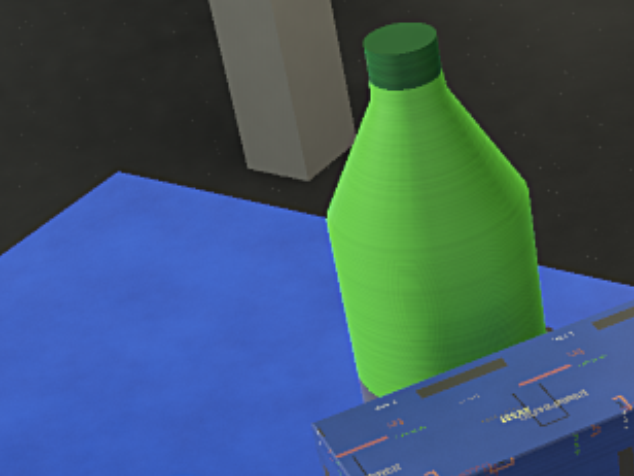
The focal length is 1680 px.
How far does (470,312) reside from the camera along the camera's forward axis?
701 mm

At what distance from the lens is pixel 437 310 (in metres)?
0.699

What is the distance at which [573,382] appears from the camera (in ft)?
2.088

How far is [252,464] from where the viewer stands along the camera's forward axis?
3.201 ft
